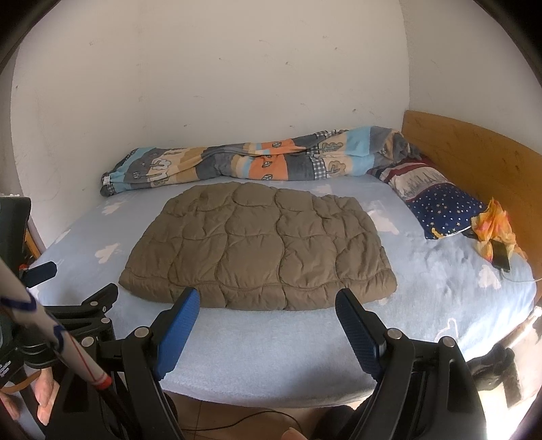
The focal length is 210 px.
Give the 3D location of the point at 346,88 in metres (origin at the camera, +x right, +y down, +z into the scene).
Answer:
(0.505, -0.895, 1.135)

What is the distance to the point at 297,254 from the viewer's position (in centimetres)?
34.4

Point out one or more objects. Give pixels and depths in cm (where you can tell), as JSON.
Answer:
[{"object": "wooden headboard", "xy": [474, 159]}, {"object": "quilted olive-brown jacket", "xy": [261, 247], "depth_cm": 35.0}, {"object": "patterned blanket", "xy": [244, 162], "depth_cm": 94.1}, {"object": "white wall", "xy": [203, 84], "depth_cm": 114.3}, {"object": "cloud-print blue sheet", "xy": [271, 352], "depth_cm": 28.7}]

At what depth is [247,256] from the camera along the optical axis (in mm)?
336

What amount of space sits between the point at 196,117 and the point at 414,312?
5.016 ft

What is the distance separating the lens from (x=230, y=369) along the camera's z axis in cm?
26.0

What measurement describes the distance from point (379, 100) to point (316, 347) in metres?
1.530

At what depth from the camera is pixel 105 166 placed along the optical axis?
92.8 centimetres

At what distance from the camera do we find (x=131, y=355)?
0.191 ft

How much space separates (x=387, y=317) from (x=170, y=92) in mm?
1657

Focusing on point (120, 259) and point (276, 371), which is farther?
point (120, 259)

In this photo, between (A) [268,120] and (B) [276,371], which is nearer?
(B) [276,371]

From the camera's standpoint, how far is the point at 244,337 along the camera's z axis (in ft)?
1.015

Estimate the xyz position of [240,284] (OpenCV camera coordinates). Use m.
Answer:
(-0.048, 0.100, 0.312)

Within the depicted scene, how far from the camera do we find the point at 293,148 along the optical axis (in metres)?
1.012

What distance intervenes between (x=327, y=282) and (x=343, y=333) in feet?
0.331

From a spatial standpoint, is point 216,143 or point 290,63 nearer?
point 290,63

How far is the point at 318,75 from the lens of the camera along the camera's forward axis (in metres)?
1.105
